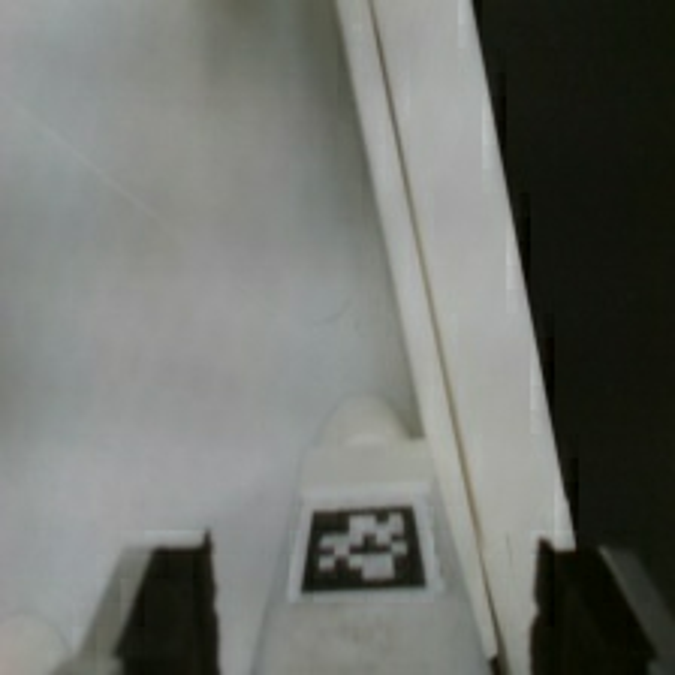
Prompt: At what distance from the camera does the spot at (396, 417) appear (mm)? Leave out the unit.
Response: 137

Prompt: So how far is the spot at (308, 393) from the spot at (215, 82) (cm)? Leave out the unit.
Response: 5.5

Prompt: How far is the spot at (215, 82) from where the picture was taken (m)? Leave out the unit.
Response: 0.132

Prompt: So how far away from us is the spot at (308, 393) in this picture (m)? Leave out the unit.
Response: 0.139

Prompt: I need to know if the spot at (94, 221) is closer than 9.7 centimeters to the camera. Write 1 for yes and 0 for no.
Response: 0

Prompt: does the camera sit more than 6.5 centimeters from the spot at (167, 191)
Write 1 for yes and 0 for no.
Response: 1

